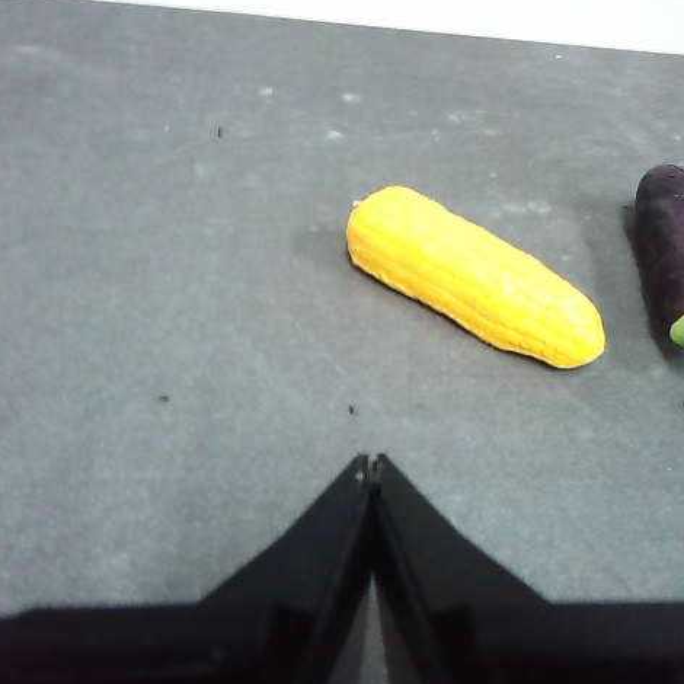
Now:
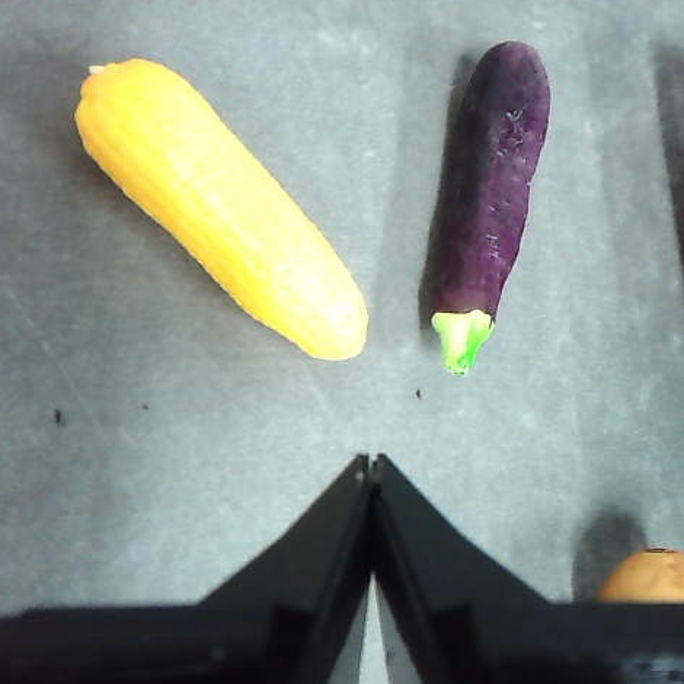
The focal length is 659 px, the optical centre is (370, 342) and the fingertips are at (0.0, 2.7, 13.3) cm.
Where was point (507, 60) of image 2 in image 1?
[657, 172]
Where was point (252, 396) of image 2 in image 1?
[512, 402]
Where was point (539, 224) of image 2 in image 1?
out of view
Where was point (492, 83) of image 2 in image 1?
[651, 187]
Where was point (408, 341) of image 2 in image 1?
[656, 366]
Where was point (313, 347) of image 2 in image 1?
[558, 340]
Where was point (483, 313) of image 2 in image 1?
out of view
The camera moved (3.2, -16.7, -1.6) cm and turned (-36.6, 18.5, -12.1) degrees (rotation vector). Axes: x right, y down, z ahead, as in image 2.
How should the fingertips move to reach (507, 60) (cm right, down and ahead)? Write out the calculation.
Same point in image 1: (657, 172)
Lens distortion: small
Corrected for the turn = (657, 172) rotated by (36.6, -18.5, 12.1) degrees = (584, -321)
Parallax in y = -321 − 60 = -381 px
Pixels from centre = -321 − 342 = -663 px
Depth = (focal length × move down − pixels from centre × move ahead) / parallax = (659 × (-16.7) − (-663) × (-1.6)) / (-381) = (-11005.3 − 1060.8) / (-381) = -12066.1 / (-381) = 31.7 cm
Right of the camera = (x − centre x) × depth / focal length = (507 − 370) × 31.7 / 659 = 6.6 cm
Down from the camera = (y − centre y) × depth / focal length = (60 − 342) × 31.7 / 659 = -13.6 cm
Offset = (right, down, depth) − fingertips = (6.6, -13.6, 31.7) − (0.0, 2.7, 13.3) = (6.6, -16.3, 18.4) cm
If I closed now, would that point be between the fingertips? no
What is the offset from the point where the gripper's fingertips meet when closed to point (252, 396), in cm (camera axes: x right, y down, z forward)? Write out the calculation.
Same point in image 1: (512, 402)
Lens distortion: small
Corrected for the turn = (512, 402) rotated by (36.6, -18.5, 12.1) degrees = (328, -48)
Parallax in y = -48 − 396 = -444 px
Pixels from centre = -48 − 342 = -390 px
Depth = (focal length × move down − pixels from centre × move ahead) / parallax = (659 × (-16.7) − (-390) × (-1.6)) / (-444) = (-11005.3 − 624) / (-444) = -11629.3 / (-444) = 26.2 cm
Right of the camera = (x − centre x) × depth / focal length = (252 − 370) × 26.2 / 659 = -4.7 cm
Down from the camera = (y − centre y) × depth / focal length = (396 − 342) × 26.2 / 659 = 2.1 cm
Offset = (right, down, depth) − fingertips = (-4.7, 2.1, 26.2) − (0.0, 2.7, 13.3) = (-4.7, -0.6, 12.9) cm
If I closed now, would that point be between the fingertips? no
